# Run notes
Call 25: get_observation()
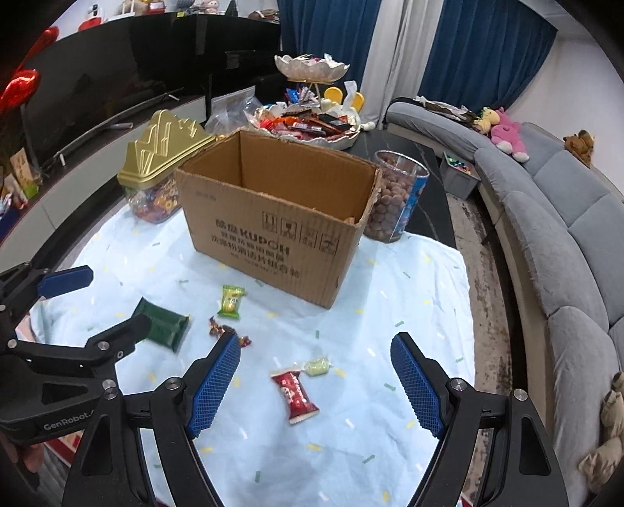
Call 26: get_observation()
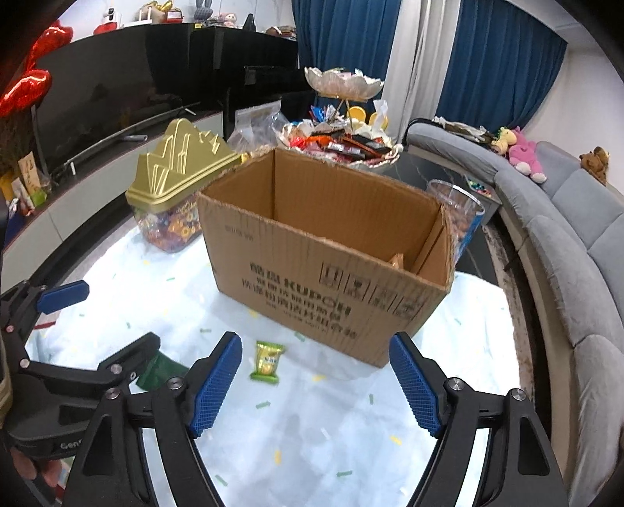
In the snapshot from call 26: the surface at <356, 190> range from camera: 28.0 cm.
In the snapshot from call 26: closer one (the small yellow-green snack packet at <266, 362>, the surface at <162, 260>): The small yellow-green snack packet at <266, 362>.
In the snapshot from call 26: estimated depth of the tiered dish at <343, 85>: 40.8 cm.
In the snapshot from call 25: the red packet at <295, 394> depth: 22.8 cm.
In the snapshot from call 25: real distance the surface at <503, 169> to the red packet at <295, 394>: 155.2 cm.
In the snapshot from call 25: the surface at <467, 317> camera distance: 33.6 cm.
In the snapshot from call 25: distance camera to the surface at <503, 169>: 101.0 cm.
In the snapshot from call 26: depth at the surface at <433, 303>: 15.6 cm.
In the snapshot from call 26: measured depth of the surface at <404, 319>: 17.9 cm.
